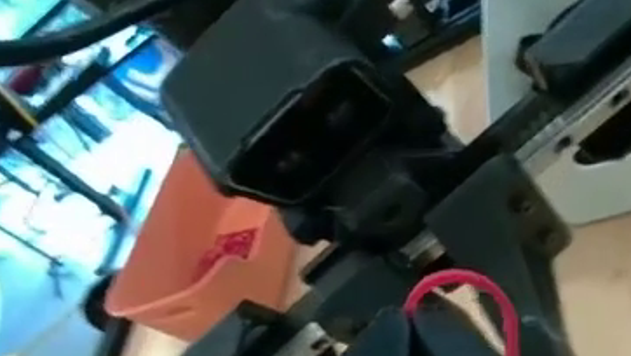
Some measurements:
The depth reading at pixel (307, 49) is 137 millimetres.
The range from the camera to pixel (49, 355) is 2836 millimetres.
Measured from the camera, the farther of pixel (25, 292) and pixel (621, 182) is pixel (25, 292).
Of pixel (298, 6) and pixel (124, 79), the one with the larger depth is pixel (124, 79).
